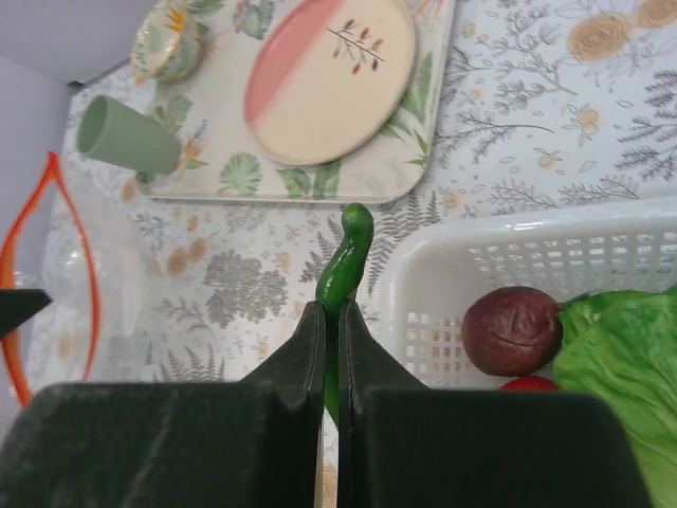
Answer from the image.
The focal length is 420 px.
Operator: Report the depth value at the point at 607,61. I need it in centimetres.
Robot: 30.9 centimetres.
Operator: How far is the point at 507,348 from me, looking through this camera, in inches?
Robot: 10.0 inches.
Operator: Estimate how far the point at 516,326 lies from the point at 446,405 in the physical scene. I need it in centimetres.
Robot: 24.4 centimetres.
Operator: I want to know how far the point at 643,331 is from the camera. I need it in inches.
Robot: 7.3 inches.
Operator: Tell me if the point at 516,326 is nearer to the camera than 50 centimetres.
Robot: Yes.
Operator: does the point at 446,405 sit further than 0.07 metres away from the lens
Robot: No.
